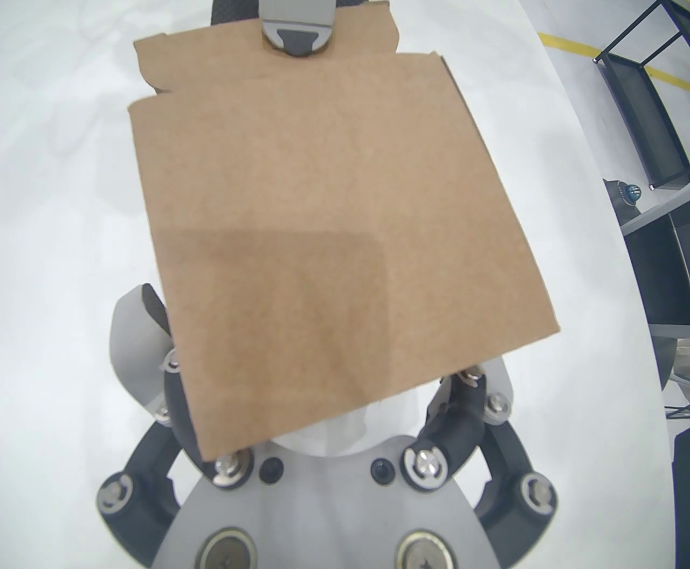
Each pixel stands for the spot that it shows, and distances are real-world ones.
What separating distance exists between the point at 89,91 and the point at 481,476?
1.041 feet

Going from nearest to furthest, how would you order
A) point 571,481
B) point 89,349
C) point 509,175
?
point 89,349 → point 571,481 → point 509,175

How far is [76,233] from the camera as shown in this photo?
0.122 m

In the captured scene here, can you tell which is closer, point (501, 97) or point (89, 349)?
point (89, 349)

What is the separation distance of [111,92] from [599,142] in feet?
5.915

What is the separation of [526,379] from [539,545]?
0.100 metres

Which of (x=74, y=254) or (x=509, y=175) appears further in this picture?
(x=509, y=175)

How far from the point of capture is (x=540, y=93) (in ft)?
0.722

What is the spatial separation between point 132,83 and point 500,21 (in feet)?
1.117

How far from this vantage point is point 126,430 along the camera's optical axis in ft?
0.362

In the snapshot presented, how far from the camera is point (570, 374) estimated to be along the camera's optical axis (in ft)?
0.538

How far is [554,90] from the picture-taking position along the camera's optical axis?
22.7cm

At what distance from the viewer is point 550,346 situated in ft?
0.541

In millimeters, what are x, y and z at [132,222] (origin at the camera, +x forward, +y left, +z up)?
(128, 101, 34)

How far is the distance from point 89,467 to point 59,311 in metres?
0.073

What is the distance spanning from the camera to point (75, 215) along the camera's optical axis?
123 millimetres

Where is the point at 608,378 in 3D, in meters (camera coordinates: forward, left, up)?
(0.171, -0.201, -0.064)

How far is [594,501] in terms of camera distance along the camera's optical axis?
5.88 inches

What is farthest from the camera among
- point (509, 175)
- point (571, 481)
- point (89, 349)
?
point (509, 175)

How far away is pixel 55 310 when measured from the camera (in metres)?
0.114

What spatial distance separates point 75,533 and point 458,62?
38.8 cm

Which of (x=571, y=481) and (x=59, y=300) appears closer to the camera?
(x=59, y=300)

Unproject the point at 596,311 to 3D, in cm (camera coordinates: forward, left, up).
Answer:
(18.0, -19.9, -1.6)
